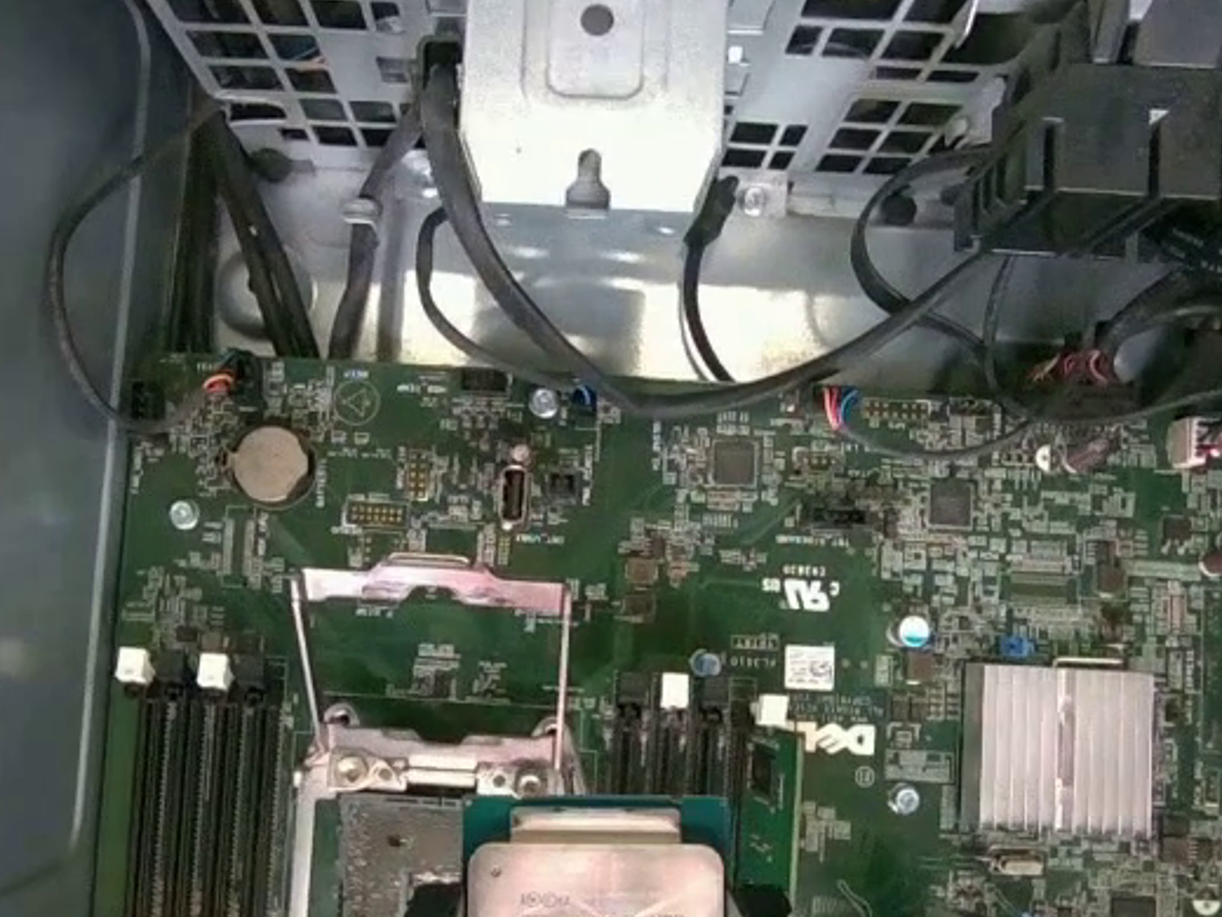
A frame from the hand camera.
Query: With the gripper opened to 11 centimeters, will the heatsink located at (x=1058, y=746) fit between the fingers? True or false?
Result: true
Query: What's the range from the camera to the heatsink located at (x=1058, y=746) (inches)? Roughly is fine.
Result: 9 inches
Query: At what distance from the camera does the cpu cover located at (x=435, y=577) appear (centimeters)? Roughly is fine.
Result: 24 centimeters
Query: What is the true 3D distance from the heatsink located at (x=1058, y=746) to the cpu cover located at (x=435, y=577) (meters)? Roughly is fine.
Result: 0.16 meters
